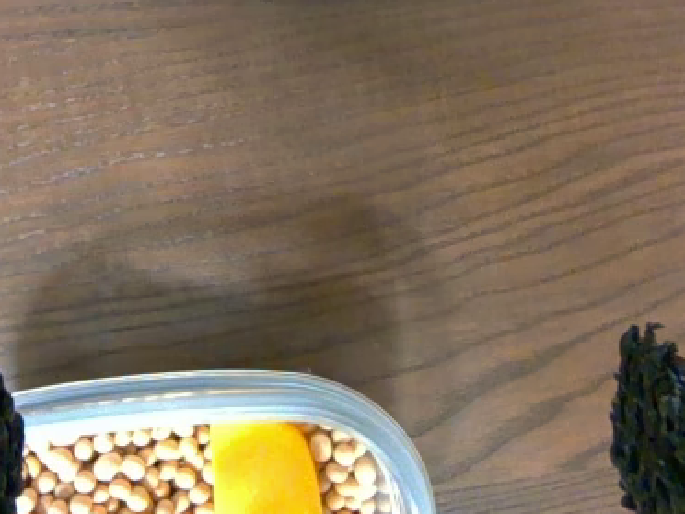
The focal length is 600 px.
Could you work out the full three-part move from my fingertips to the yellow scoop in inches? A rough figure will do. Use signs: + is right and up and forward.
Answer: (0, -3, 2)
What distance lies between the container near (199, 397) and the tips of the gripper in inches? A rough figure will do.
Answer: 3
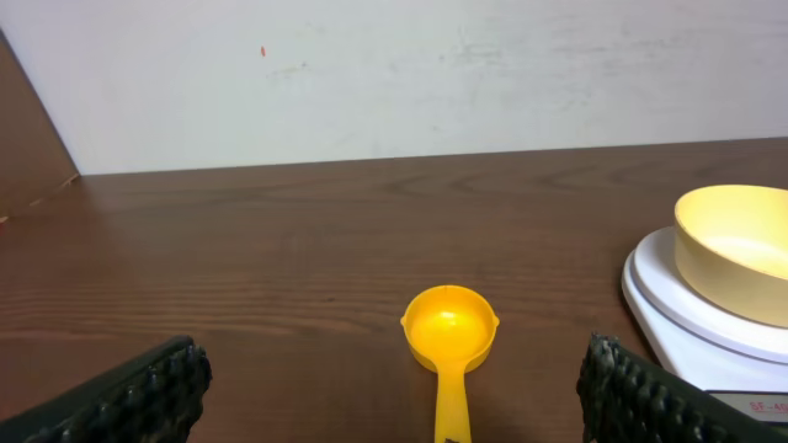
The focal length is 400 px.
What distance lies between the scale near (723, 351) and the tips of the gripper in inches? A rough figure will do.
Answer: 11
